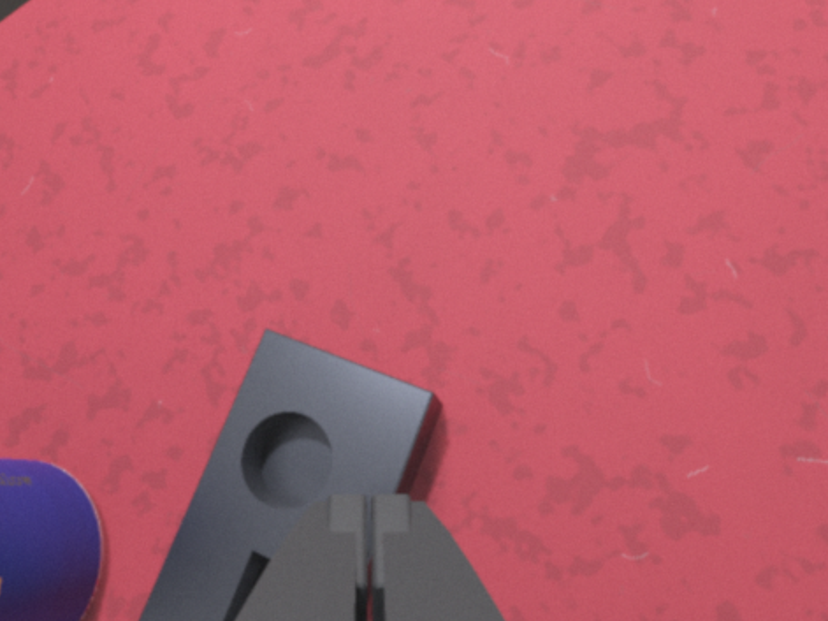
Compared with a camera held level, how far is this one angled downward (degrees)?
74°

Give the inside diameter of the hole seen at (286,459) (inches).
0.9 inches

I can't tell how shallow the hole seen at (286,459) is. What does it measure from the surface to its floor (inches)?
0.5 inches

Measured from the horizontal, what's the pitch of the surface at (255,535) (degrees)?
0°

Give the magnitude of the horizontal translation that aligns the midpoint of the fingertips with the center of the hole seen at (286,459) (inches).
1.1 inches

